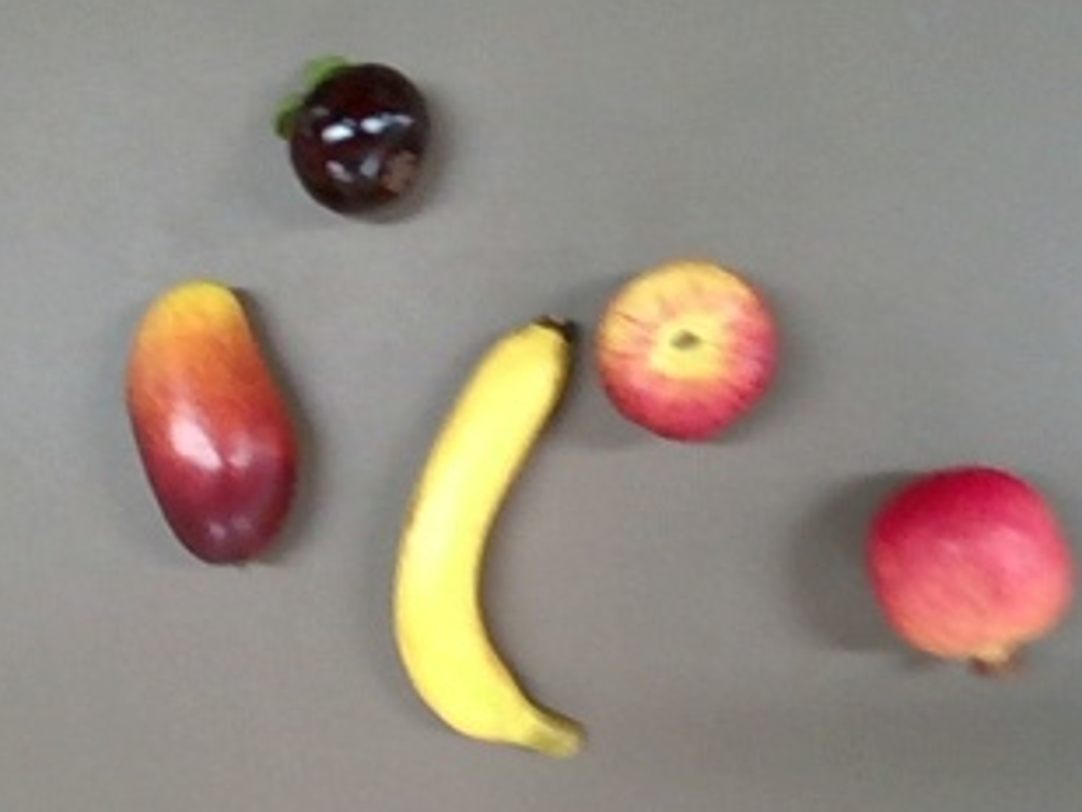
Prompt: To pick up the apple seen at <688, 334>, how wide is it across?
A: 7.0 centimeters
B: 13.2 centimeters
Response: A

Prompt: Tell me the width of the dark red round fruit seen at <358, 124> in the real world.
A: 8.9 centimeters
B: 5.7 centimeters
Response: B

